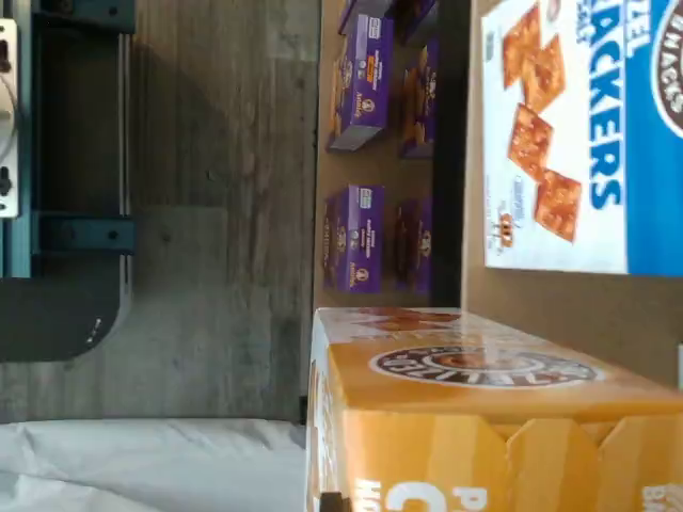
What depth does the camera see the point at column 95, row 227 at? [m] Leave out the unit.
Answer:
0.676
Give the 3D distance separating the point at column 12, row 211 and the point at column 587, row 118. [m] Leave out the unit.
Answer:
0.549
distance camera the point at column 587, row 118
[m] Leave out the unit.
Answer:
0.266
